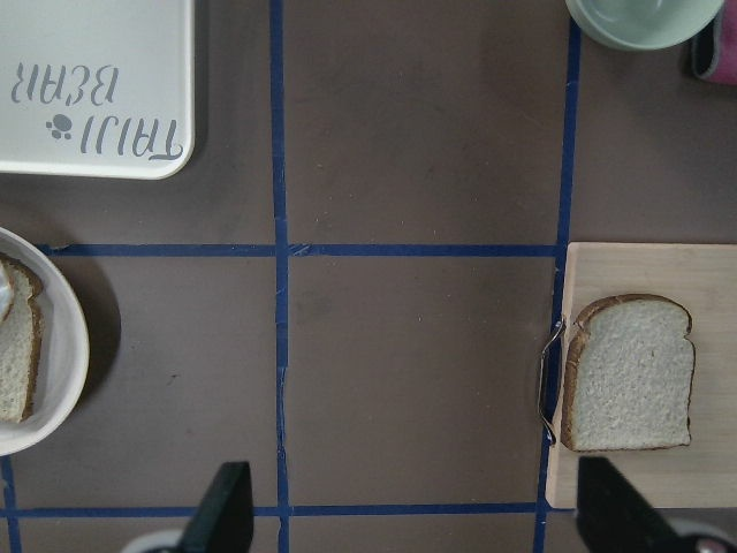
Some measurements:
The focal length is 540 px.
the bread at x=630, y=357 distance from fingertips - 34.9 cm
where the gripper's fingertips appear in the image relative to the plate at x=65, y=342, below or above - below
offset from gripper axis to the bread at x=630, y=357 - 20.2 cm to the right; 4.1 cm down
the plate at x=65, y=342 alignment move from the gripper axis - 26.9 cm to the left; 2.9 cm down
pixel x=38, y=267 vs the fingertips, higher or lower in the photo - higher
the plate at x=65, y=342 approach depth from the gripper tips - 28.5 cm
